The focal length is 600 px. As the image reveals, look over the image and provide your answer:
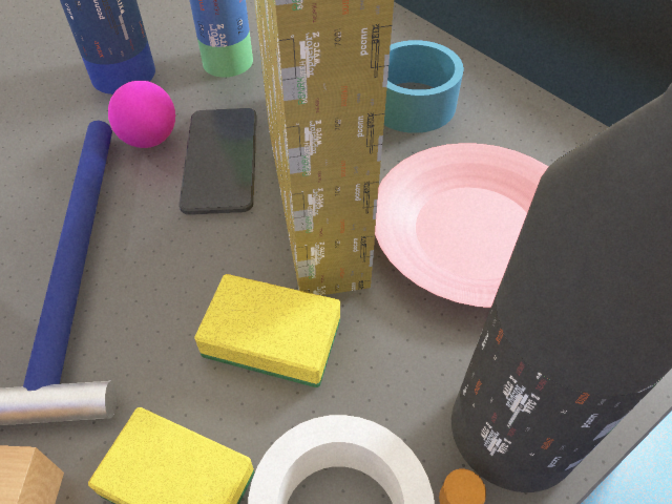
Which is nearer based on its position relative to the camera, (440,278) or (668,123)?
(668,123)

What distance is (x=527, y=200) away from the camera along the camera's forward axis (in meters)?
0.563

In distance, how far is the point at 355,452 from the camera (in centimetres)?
39.4

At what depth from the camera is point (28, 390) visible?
42.7 centimetres

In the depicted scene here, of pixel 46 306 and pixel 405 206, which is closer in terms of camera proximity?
pixel 46 306

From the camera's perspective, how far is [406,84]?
68.0cm

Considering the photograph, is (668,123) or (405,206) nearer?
(668,123)

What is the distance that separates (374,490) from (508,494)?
0.090 m

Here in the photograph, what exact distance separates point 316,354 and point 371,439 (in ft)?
0.264

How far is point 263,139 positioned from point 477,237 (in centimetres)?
24.3

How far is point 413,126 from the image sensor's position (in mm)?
624

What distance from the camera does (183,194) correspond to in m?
0.568

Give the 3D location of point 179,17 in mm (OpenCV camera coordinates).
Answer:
(-203, -304, 769)

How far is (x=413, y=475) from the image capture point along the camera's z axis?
37.1cm

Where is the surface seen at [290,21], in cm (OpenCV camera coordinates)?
(-2.3, -11.7, 30.4)

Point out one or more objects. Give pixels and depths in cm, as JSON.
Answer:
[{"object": "ball", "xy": [142, 113], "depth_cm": 57.0}, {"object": "sponge", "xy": [169, 466], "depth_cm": 39.3}]

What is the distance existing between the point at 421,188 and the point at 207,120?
0.240m

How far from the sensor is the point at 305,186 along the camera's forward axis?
400mm
